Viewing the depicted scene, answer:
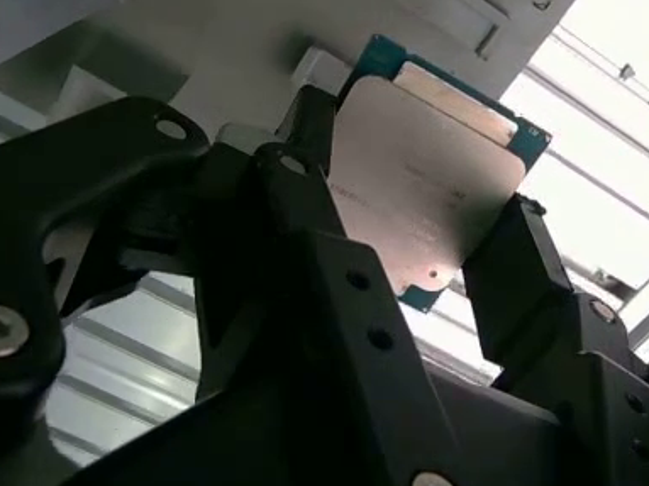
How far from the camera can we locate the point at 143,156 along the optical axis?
0.098 meters

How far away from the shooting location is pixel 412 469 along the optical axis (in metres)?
0.063

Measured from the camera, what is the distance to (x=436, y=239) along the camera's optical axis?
14.8 centimetres

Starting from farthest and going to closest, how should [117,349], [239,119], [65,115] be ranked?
[117,349] > [239,119] > [65,115]

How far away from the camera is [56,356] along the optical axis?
0.066 metres

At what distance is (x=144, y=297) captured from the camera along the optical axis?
0.329 m

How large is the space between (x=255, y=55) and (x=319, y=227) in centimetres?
17.9

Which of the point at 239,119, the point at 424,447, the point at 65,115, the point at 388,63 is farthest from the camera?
the point at 239,119

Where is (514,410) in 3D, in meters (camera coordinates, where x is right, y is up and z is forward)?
(0.025, -0.022, 0.088)

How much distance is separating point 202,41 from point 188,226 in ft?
0.557

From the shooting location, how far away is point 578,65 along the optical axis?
258 millimetres

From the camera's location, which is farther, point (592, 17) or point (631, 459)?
point (592, 17)

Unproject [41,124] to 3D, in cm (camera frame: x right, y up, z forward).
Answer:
(-11.8, 5.0, 28.6)

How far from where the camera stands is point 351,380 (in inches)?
2.76

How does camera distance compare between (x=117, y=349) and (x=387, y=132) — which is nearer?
(x=387, y=132)

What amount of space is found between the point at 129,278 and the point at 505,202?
81 mm

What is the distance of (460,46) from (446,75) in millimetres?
123

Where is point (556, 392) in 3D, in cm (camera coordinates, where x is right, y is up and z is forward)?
(3.5, -2.2, 10.0)

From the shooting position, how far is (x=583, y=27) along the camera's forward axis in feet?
0.822

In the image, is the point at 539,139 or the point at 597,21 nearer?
the point at 539,139

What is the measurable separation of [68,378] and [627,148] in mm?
296

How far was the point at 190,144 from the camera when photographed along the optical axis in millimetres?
106

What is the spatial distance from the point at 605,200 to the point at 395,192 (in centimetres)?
18.1
